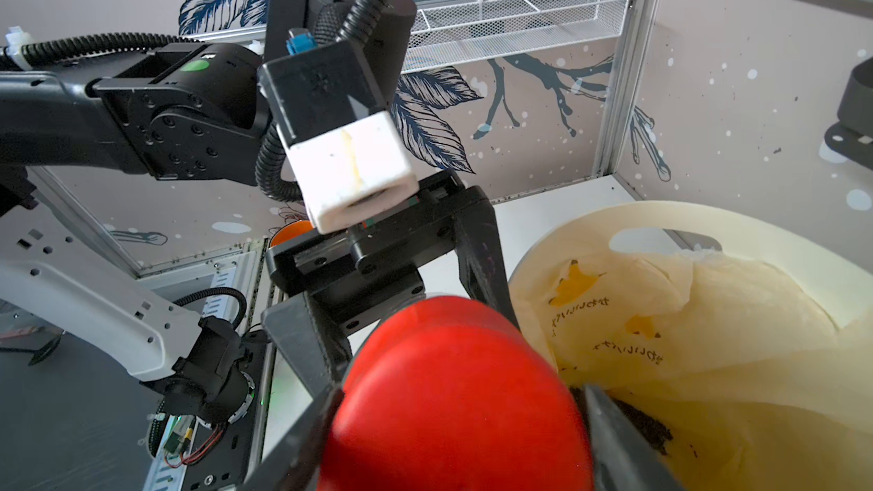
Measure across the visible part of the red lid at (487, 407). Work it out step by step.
Physical span ≈ 5.3 cm
Endpoints: (339, 408), (575, 407)
Apparent span = sqrt((575 - 339)^2 + (408 - 407)^2) = 236 px
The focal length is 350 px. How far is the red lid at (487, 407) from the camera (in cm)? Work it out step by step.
Depth = focal length * physical span / apparent span = 350 * 5.3 / 236 = 7.9 cm
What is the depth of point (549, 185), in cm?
85.8
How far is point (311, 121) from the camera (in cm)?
9.8
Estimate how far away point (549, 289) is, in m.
0.307
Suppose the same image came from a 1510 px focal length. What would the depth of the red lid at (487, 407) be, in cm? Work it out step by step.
Depth = focal length * physical span / apparent span = 1510 * 5.3 / 236 = 33.9 cm
